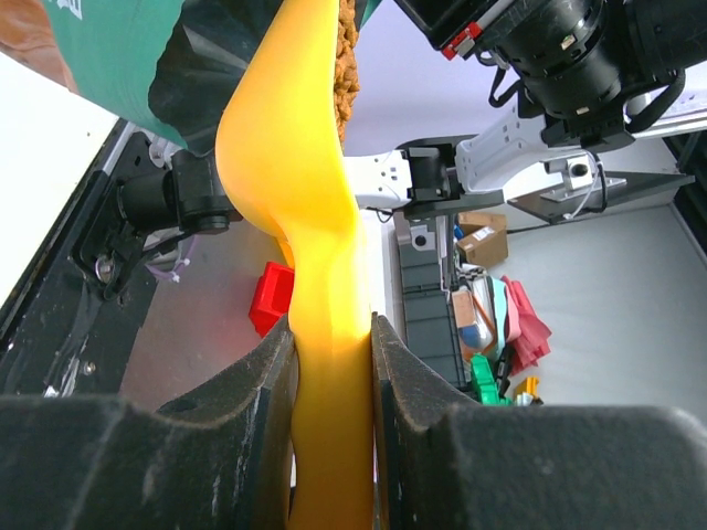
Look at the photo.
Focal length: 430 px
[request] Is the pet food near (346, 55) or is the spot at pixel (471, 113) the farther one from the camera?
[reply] The spot at pixel (471, 113), it's more distant.
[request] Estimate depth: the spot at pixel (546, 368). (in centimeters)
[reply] Roughly 264.3 centimeters.
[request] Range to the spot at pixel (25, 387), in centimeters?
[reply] It's roughly 33.8 centimeters from the lens.
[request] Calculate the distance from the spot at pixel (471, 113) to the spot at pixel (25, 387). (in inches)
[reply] It comes to 28.5 inches.
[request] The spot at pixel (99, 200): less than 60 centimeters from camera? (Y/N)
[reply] Y
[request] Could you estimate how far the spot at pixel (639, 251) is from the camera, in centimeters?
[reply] About 292.9 centimeters from the camera.
